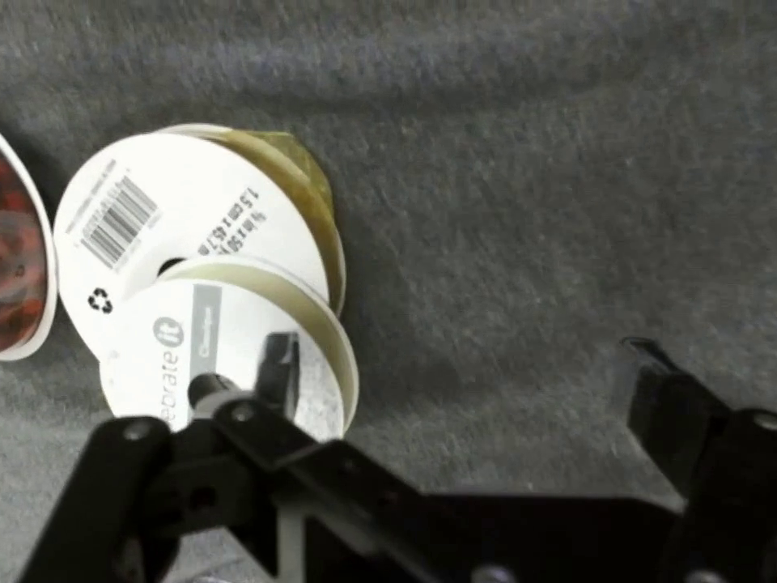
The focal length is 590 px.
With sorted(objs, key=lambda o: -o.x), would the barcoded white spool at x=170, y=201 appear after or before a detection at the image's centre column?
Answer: After
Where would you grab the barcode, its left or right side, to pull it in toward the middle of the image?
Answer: Right
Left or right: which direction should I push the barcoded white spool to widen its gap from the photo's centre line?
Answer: Left
